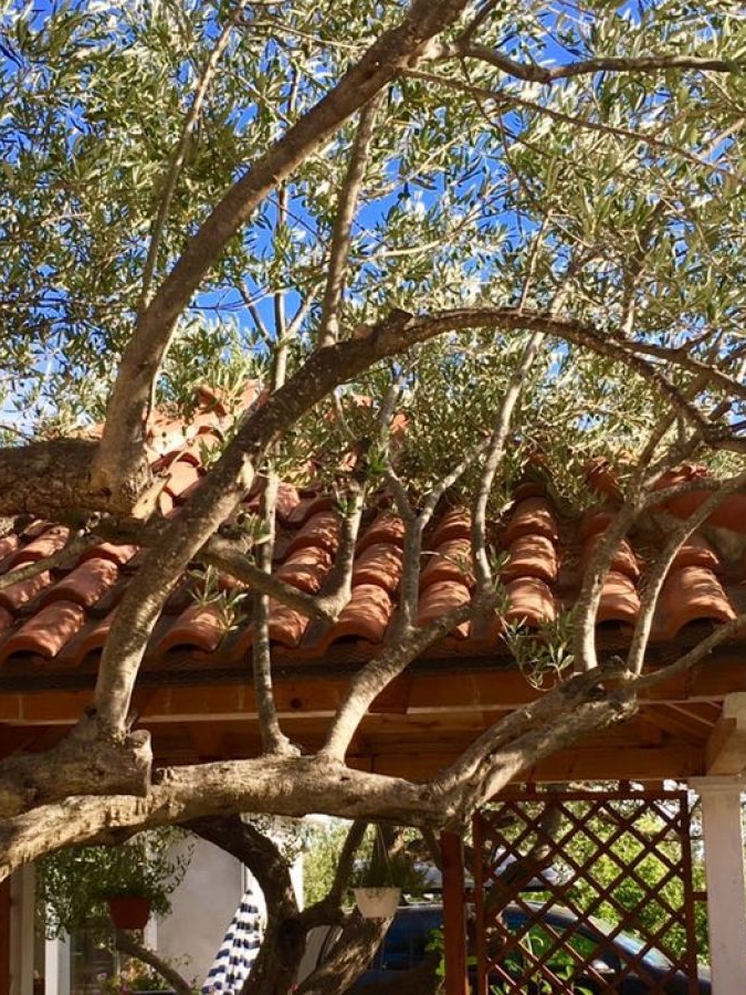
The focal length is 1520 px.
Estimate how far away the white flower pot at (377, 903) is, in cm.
904.7
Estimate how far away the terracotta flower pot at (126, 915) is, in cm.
1117.2
